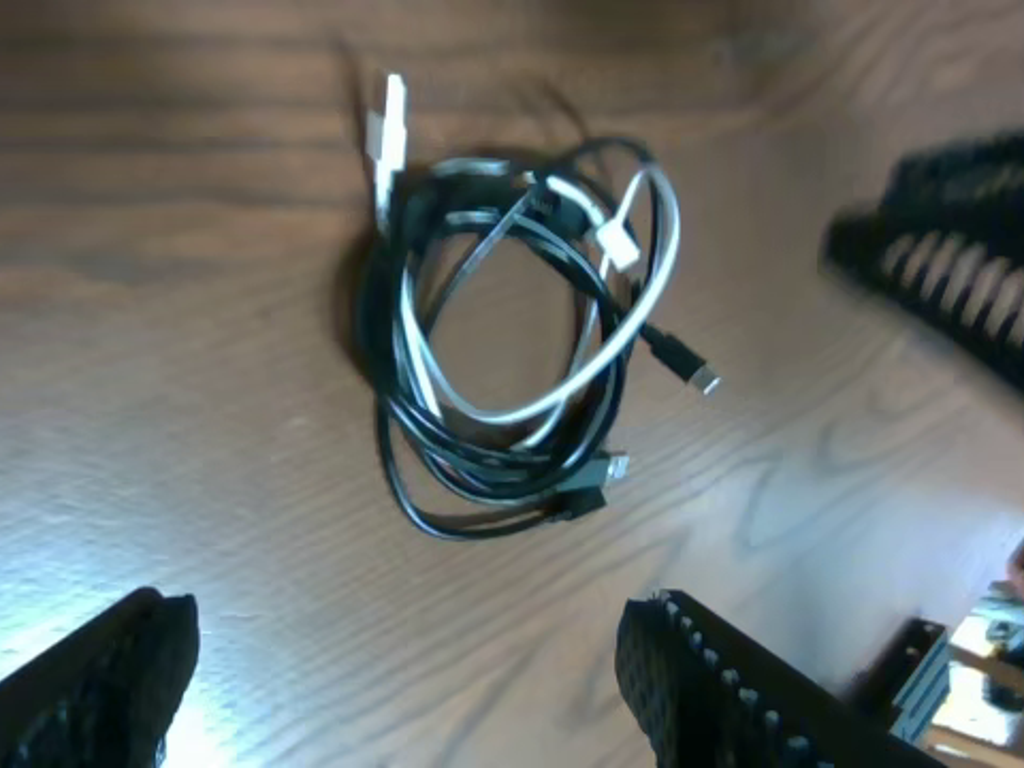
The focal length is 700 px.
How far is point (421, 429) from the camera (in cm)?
23.7
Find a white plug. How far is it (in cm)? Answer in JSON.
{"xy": [387, 126], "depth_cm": 22.8}
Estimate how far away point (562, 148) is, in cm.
28.1
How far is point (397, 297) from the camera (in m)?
0.227
